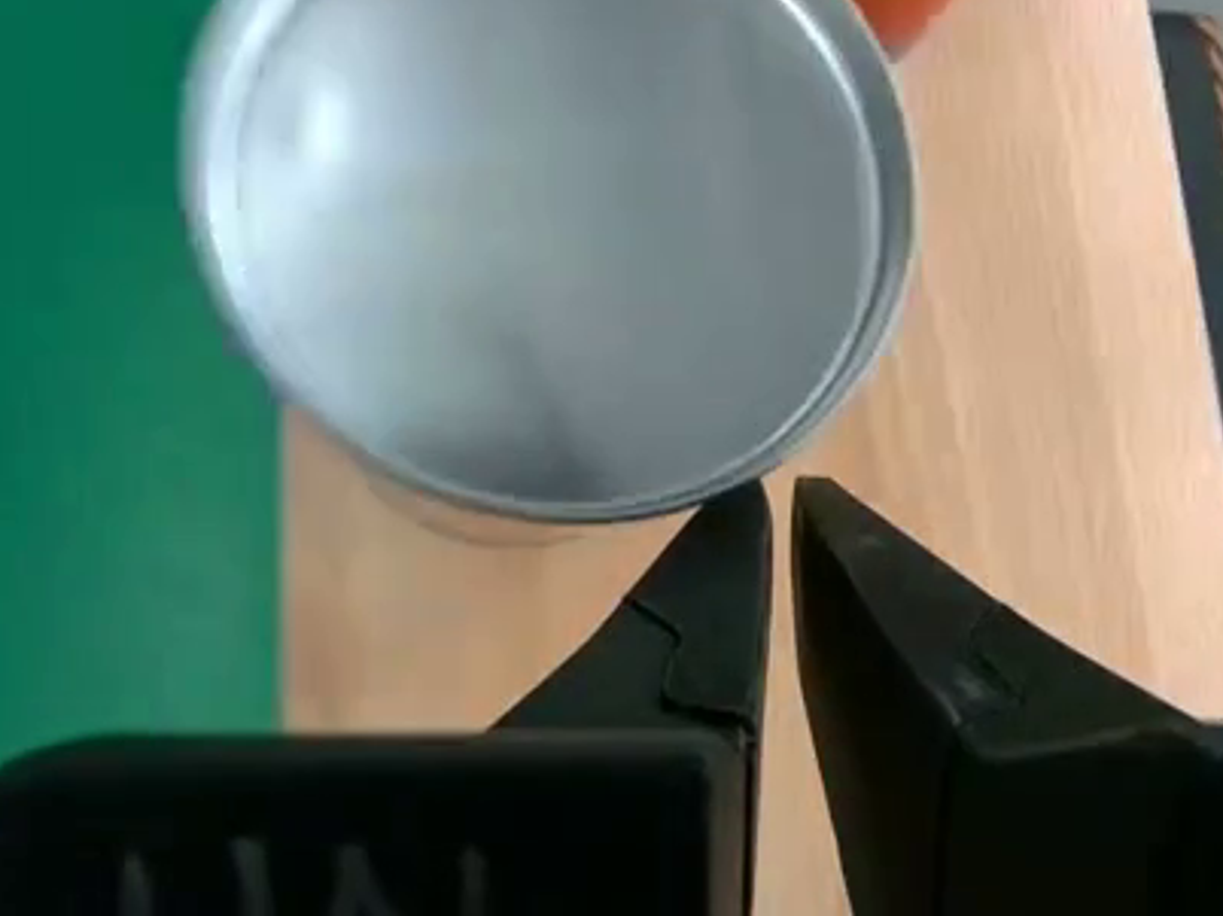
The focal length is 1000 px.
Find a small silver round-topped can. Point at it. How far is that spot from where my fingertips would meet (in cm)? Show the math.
Where the fingertips would meet: pixel (800, 533), depth ≈ 10.9 cm
Small silver round-topped can: pixel (549, 159), depth ≈ 10.3 cm
Forward = object depth − fingertip depth = 10.3 − 10.9 = -0.6 cm
Right of the fingertips ≈ -2.7 cm
Down from the fingertips ≈ -4.0 cm
Straight-line distance = √(forward² + right² + down²) = √((-0.6)² + (-2.7)² + (-4.0)²) = 4.9 cm
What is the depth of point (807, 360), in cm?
10.4
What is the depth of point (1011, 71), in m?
0.23
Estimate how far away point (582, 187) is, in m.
0.10
